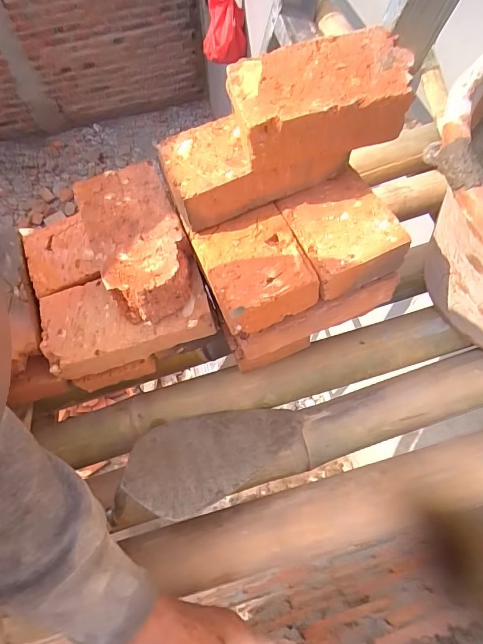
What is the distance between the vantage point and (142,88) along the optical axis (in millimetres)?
2302

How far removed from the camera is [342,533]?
35.7 cm

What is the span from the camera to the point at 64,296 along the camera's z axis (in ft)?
1.230

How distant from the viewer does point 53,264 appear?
0.386 m

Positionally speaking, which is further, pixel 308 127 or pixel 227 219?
pixel 227 219

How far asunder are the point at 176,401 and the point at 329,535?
0.193m

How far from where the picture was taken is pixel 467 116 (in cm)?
27.5

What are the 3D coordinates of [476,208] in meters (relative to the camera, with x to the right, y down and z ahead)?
(0.152, -0.073, 0.251)

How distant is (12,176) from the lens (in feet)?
7.895

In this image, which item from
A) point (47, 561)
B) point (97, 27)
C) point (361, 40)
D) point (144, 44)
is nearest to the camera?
point (47, 561)

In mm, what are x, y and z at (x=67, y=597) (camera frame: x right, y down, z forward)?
(-119, 188, 267)

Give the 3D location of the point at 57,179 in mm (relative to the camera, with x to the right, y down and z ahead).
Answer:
(-1147, -891, 2440)

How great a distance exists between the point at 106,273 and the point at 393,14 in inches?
18.91

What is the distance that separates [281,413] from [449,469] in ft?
0.541

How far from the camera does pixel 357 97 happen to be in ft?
0.891

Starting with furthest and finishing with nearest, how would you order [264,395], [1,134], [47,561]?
[1,134], [264,395], [47,561]

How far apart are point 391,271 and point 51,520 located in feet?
1.079

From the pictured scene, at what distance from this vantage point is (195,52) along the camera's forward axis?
2223 millimetres

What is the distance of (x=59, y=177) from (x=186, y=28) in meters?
1.128

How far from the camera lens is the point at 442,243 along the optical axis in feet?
1.158

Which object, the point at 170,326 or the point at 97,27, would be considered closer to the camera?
the point at 170,326

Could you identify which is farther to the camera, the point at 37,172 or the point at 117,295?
the point at 37,172

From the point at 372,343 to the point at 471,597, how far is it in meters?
0.306
